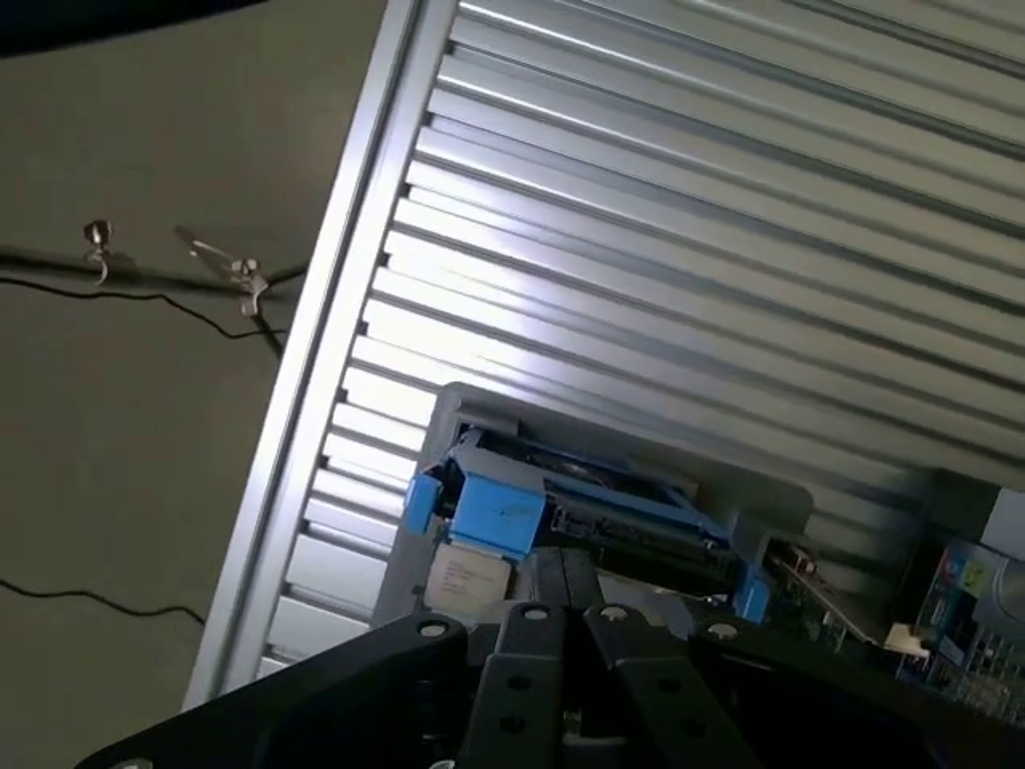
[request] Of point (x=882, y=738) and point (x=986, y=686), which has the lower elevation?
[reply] point (x=986, y=686)
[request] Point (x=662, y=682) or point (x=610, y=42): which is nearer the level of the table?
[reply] point (x=610, y=42)
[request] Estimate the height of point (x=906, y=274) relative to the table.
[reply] ~0.000 m
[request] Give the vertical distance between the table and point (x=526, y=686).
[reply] ~0.271 m
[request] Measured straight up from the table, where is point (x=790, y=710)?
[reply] ~0.263 m
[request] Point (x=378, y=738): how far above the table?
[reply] ~0.263 m
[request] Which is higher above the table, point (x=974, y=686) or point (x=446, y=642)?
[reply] point (x=446, y=642)
